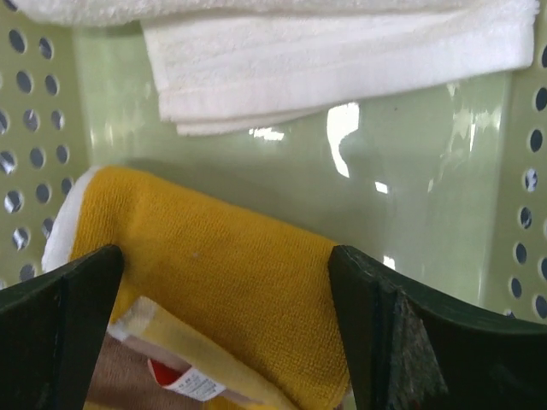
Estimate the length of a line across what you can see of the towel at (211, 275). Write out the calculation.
Actual span ~ 5.8 cm
Edges: (182, 357), (236, 208)
Span in the image = sqrt((236 - 182)**2 + (357 - 208)**2) = 158 px
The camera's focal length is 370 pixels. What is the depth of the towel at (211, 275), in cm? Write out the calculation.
Distance = focal length * actual span / span in the image = 370 * 5.8 / 158 = 13.6 cm
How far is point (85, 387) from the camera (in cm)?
11.2
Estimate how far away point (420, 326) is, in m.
0.076
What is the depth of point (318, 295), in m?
0.139
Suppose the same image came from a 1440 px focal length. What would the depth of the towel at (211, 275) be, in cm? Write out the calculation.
Distance = focal length * actual span / span in the image = 1440 * 5.8 / 158 = 52.9 cm
